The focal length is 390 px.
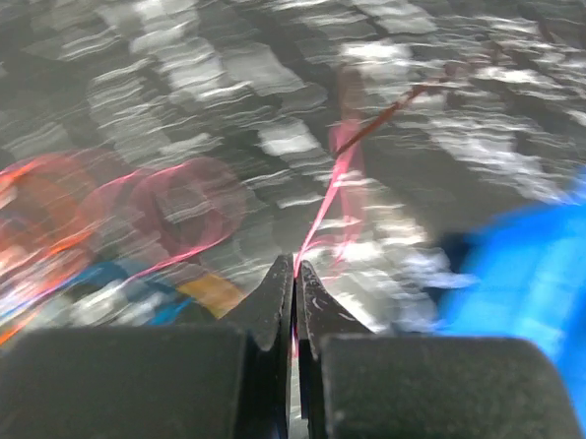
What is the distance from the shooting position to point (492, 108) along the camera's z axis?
0.375 metres

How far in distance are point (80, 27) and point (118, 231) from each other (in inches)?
7.01

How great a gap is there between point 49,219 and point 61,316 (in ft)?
0.235

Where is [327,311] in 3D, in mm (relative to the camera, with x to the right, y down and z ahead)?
(8, 21, 89)

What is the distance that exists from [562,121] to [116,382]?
0.476 metres

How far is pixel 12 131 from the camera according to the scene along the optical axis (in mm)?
294

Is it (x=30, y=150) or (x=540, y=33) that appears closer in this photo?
(x=30, y=150)

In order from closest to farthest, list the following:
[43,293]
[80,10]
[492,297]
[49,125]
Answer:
[492,297]
[43,293]
[49,125]
[80,10]

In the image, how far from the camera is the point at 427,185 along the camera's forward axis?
344 millimetres

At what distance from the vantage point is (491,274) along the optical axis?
27.2 centimetres

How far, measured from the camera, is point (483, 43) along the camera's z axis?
39.0 cm

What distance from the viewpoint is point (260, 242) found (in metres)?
0.308

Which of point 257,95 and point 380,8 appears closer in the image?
point 257,95

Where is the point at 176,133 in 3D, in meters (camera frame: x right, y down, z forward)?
(-0.095, -0.070, 0.315)

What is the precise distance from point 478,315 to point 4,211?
34.4 cm

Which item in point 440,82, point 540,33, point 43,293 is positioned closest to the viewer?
point 43,293

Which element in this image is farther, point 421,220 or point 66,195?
point 421,220

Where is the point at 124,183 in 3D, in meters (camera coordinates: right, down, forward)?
(-0.131, -0.028, 0.300)

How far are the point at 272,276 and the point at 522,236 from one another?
0.214 metres

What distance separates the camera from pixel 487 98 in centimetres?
37.6

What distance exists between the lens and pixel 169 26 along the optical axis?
33.4 cm

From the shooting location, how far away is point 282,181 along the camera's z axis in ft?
1.055

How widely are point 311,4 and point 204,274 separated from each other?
271mm
